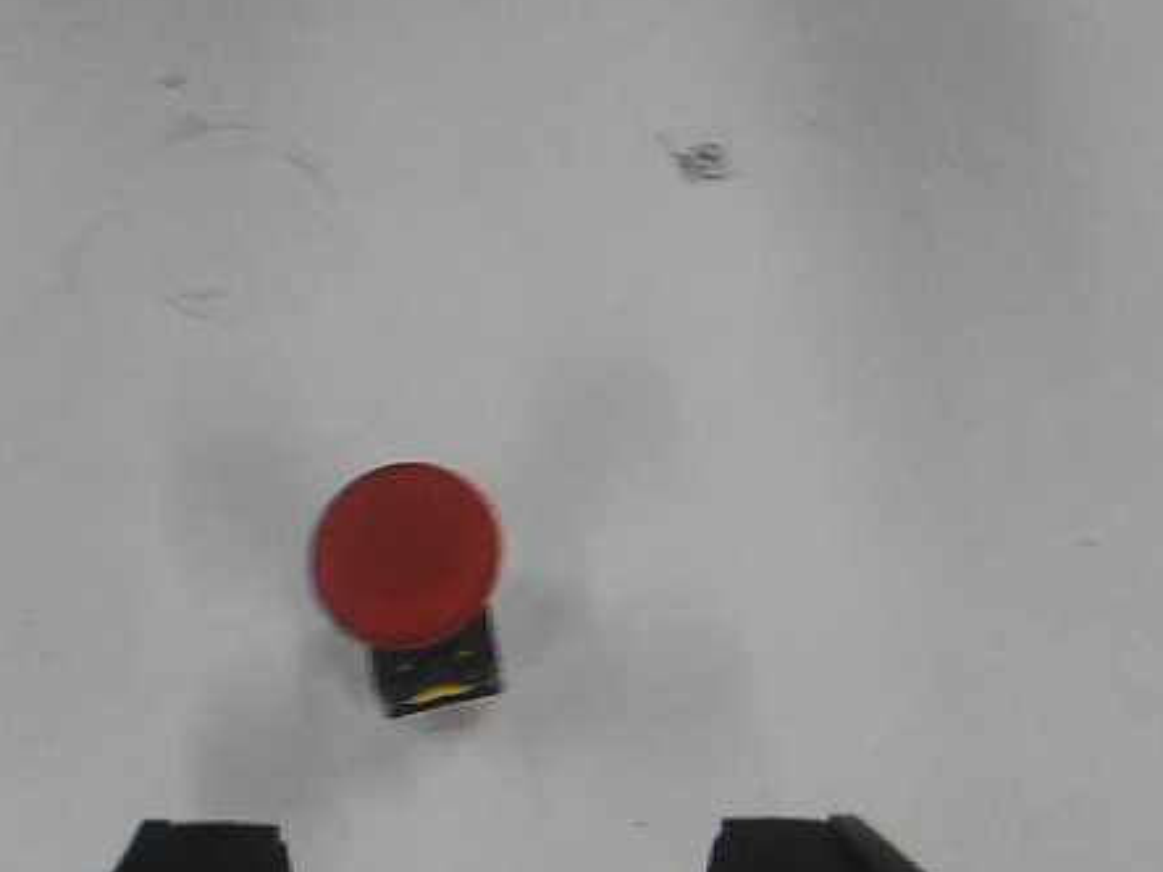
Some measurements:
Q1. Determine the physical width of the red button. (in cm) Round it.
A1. 4

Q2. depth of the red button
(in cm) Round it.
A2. 25

